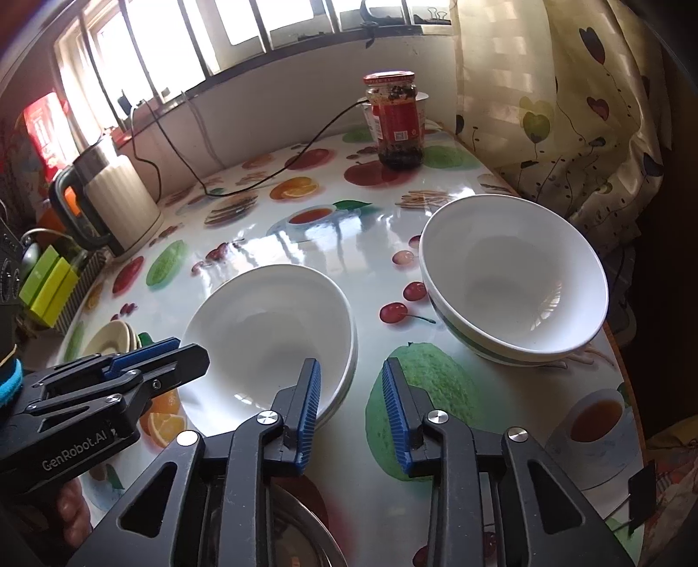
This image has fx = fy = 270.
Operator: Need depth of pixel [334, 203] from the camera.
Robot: 31.1 cm.
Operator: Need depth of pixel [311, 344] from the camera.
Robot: 16.4 cm.
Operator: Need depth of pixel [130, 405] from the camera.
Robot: 7.4 cm.
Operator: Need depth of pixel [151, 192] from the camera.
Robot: 52.1 cm.
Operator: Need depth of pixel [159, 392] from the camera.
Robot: 10.3 cm.
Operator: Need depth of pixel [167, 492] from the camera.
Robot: 4.6 cm.
